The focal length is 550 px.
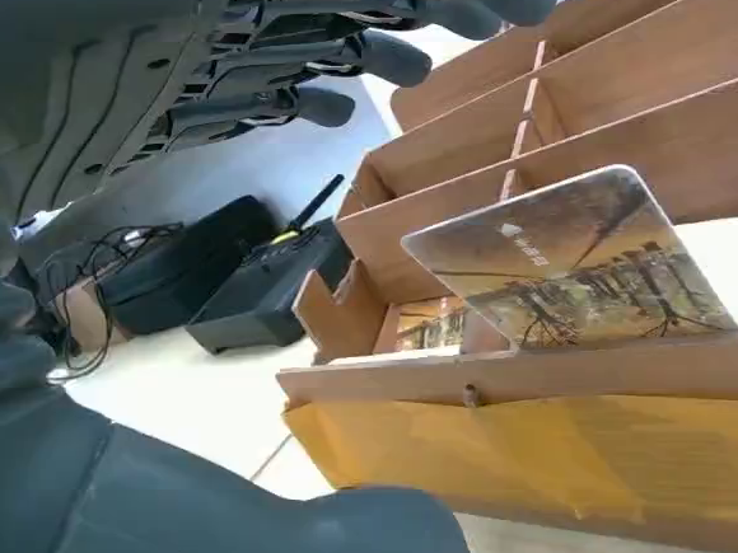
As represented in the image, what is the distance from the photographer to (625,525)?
154mm

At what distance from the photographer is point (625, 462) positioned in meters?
0.14

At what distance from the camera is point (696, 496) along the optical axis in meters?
0.13

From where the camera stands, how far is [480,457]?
0.568ft

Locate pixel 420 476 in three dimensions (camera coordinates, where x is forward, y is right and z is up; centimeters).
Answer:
(20.2, 1.9, -7.3)

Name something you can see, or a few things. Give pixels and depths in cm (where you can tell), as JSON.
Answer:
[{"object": "picture card", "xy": [574, 259]}, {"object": "box", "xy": [636, 471], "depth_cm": 13.8}]

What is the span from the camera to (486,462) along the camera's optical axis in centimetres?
17.3

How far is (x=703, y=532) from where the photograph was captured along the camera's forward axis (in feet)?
0.45

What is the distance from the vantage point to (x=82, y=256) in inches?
43.19

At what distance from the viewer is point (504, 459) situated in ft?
0.55
